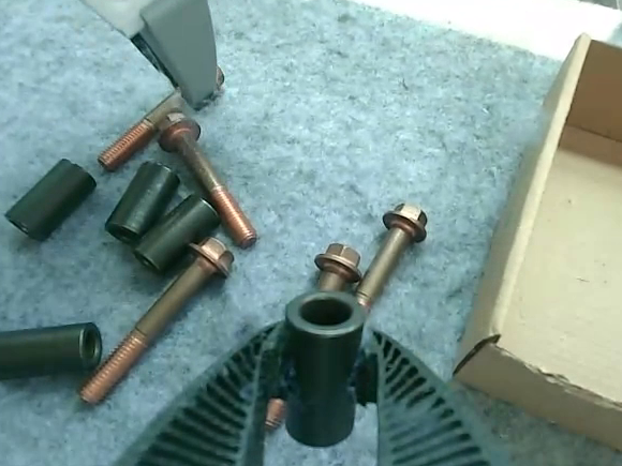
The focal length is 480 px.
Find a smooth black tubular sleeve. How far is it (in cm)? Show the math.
Pixel: (61, 349)
Edges: (44, 328), (49, 374)
Span in pixels = sqrt((49 - 44)^2 + (374 - 328)^2) = 46 px
True span: about 1.7 cm
Distance = focal length * true span / span in pixels = 480 * 1.7 / 46 = 17.7 cm
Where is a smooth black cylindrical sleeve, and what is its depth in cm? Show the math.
Pixel: (151, 189)
Edges: (121, 240), (166, 166)
Span in pixels = sqrt((166 - 121)^2 + (240 - 166)^2) = 87 px
True span: about 3.7 cm
Distance = focal length * true span / span in pixels = 480 * 3.7 / 87 = 20.4 cm
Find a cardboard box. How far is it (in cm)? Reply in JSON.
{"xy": [571, 339], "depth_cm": 19.6}
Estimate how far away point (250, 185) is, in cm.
22.9
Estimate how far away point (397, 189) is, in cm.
23.1
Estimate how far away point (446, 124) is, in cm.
25.2
